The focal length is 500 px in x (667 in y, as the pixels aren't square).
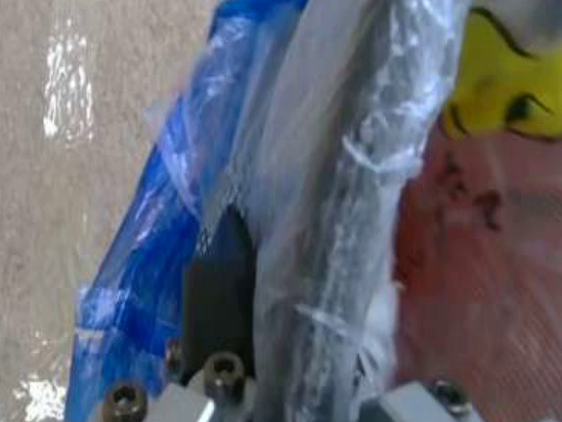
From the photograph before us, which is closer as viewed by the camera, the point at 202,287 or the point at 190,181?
the point at 202,287

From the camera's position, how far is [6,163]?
356 millimetres

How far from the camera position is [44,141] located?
377 mm

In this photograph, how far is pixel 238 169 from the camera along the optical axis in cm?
14.4

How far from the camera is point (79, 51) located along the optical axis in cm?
39.9

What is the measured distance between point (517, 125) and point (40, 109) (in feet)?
1.071

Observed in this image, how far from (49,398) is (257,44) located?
328mm

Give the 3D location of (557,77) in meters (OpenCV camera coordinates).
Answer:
(0.093, -0.034, 0.191)

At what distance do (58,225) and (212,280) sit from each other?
312mm

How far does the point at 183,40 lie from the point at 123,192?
4.99 inches

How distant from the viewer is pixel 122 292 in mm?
143

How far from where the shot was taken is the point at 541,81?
0.637 feet

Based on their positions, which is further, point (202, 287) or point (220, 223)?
point (220, 223)

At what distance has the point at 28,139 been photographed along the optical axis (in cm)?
36.8

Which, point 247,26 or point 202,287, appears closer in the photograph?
point 202,287

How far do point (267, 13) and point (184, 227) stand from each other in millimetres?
53

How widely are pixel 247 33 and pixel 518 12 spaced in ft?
0.298

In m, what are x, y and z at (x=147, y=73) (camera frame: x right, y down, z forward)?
(-0.120, -0.093, 0.446)

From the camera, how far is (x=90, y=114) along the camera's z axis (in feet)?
1.331

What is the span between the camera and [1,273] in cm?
35.2

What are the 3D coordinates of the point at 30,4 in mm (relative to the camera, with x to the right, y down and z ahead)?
(-195, -121, 371)
